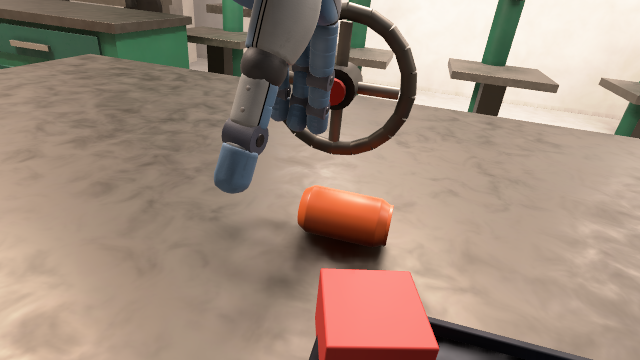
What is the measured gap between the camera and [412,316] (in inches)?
11.09

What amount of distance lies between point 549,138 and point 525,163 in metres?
0.239

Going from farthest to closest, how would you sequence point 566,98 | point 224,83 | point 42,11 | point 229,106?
point 566,98 > point 42,11 > point 224,83 > point 229,106

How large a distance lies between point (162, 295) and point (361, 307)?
22.9 centimetres

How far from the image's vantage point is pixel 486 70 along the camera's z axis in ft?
7.749

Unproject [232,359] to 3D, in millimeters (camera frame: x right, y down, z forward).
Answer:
(-79, 162, 336)

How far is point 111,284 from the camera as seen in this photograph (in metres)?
0.403

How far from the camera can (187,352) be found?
339mm

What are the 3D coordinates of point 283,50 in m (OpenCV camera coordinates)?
(-0.014, -0.050, 0.144)

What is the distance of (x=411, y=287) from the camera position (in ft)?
1.015

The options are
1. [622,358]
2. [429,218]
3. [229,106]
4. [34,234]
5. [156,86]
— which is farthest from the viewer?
[156,86]

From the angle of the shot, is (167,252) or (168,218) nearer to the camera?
(167,252)

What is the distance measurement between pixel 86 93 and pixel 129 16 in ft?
4.930

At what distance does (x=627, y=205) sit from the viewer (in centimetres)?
67.3

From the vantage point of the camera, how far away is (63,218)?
1.632 feet

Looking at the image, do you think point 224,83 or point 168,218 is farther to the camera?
point 224,83

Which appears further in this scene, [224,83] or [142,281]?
[224,83]

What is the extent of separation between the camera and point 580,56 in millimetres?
4422

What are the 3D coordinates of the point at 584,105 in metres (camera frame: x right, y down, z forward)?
(3.294, -0.928, 4.631)

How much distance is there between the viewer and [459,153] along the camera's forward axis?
32.54 inches

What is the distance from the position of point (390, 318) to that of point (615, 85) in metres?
2.798

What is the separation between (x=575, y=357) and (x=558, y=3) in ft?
16.909

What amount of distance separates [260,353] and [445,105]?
14.935 ft
